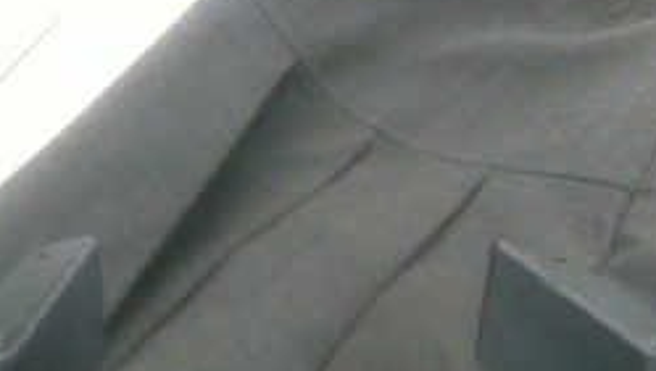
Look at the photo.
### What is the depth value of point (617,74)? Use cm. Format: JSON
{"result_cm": 24.6}

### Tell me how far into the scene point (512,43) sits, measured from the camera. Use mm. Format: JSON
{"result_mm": 254}

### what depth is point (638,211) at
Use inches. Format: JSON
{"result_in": 8.0}

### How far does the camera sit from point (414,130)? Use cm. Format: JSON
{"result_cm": 24.5}

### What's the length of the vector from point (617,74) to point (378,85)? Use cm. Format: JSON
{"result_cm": 9.1}

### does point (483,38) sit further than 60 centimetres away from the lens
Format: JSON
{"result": false}

